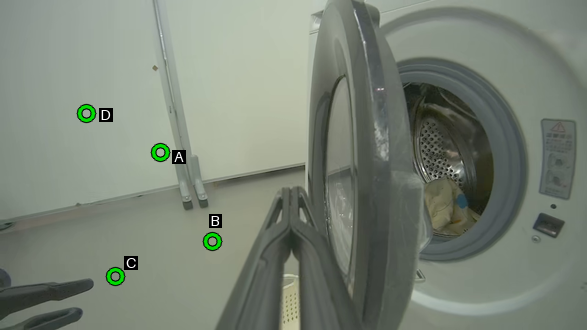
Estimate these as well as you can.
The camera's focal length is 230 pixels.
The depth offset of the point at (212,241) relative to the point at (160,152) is -29.2 centimetres.
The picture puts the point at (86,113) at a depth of 101.0 centimetres.
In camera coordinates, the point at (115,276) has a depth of 71.2 centimetres.
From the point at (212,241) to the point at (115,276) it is 32.2 centimetres.
